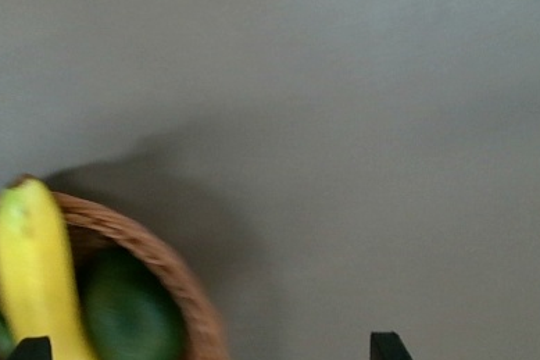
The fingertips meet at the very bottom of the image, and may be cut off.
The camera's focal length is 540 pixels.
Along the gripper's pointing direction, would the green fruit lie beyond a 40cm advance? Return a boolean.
false
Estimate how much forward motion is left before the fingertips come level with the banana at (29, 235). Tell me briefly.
That'd be 14.4cm.
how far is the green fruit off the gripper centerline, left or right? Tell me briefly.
From here, 6.0cm to the left.
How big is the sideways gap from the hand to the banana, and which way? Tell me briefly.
I'd say 11.2cm to the left.
